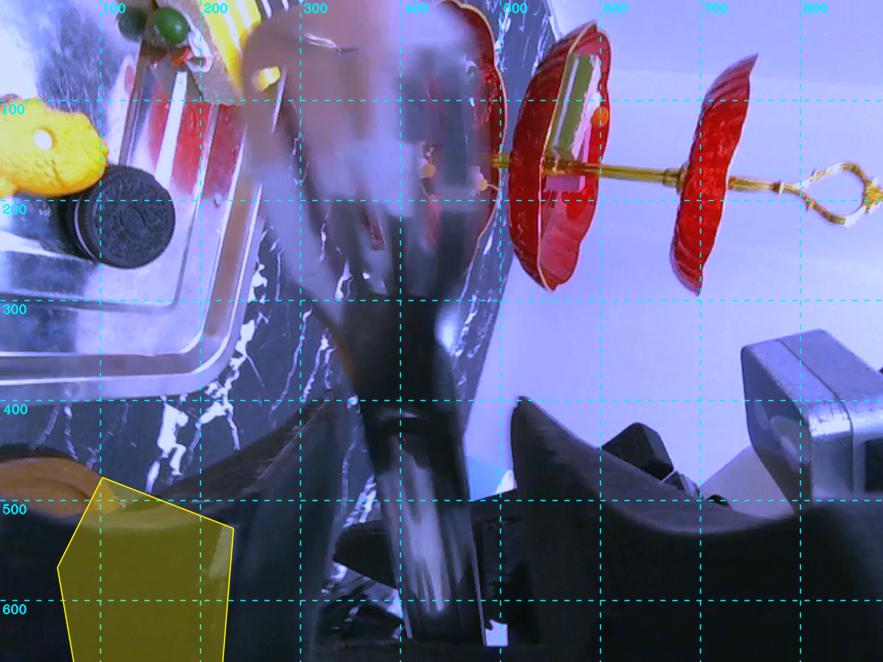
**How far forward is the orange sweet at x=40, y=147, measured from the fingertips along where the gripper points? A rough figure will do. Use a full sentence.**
Along where the gripper points, the separation between its tips and the orange sweet at x=40, y=147 is 98 mm.

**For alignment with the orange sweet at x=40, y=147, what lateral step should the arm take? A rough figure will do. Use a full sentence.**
The sideways correction needed to align the end effector with the orange sweet at x=40, y=147 is 144 mm to the left.

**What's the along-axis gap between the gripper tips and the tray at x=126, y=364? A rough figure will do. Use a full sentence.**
The fingertips would draw level with the tray at x=126, y=364 after a forward move of 76 mm.

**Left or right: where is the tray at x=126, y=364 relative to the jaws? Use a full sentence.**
To grasp the tray at x=126, y=364, the jaws have to slide left.

